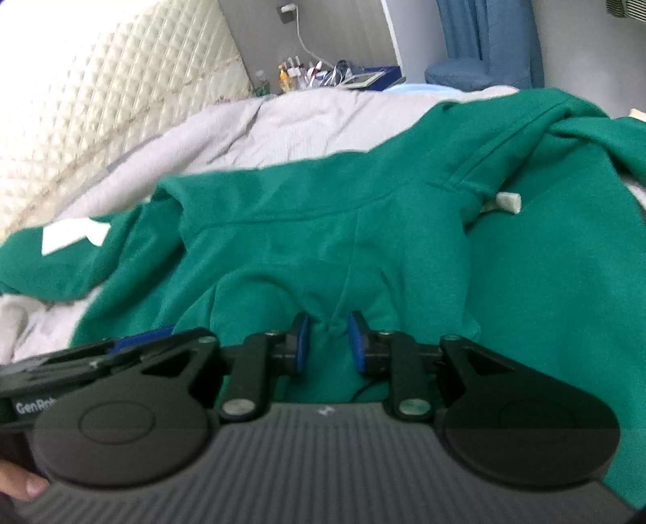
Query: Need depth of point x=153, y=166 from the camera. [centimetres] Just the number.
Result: 55.7
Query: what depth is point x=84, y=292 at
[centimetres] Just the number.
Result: 39.3
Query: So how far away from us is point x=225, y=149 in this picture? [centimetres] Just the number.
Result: 65.3
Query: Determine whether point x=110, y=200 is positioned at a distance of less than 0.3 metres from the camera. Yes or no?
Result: No
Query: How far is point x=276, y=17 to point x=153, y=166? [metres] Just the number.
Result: 1.177
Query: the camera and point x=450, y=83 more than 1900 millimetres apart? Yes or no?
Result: No
